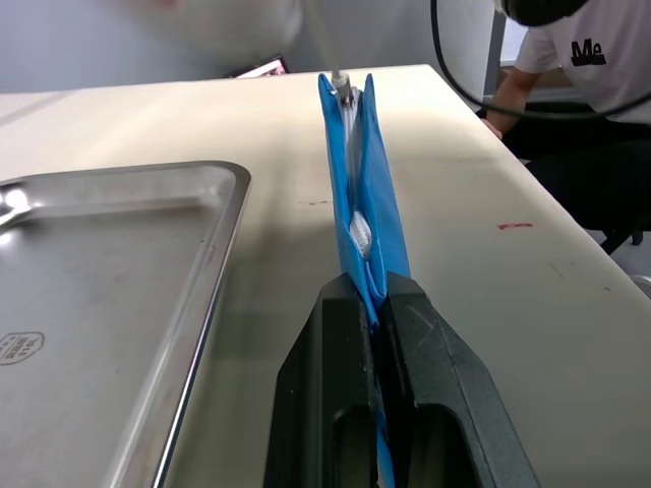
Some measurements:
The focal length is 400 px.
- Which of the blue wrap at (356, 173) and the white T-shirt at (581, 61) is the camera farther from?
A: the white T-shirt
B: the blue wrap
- A
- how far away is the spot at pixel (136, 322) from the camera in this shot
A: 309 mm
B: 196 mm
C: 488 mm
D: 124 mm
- B
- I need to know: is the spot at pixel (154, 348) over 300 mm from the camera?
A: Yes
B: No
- B
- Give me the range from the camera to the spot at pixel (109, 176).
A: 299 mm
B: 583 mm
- A
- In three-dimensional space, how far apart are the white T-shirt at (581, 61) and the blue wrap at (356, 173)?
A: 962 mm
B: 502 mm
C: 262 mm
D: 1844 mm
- A
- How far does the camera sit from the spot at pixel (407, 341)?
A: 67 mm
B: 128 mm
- A
